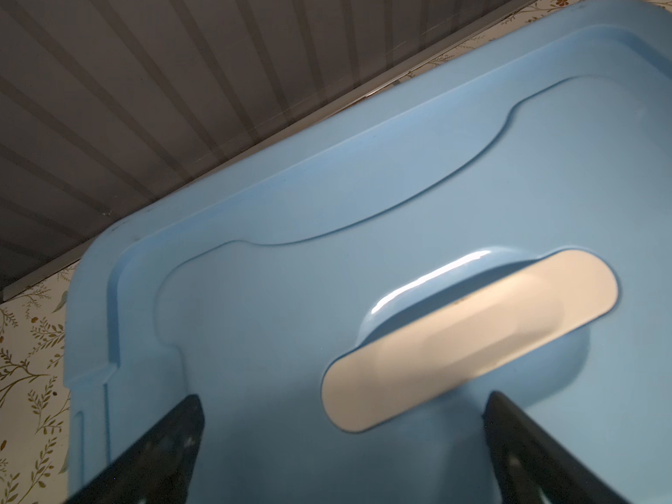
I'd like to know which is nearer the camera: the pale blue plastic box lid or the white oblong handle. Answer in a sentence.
The white oblong handle is in front.
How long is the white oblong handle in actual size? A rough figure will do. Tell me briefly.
About 12 centimetres, I think.
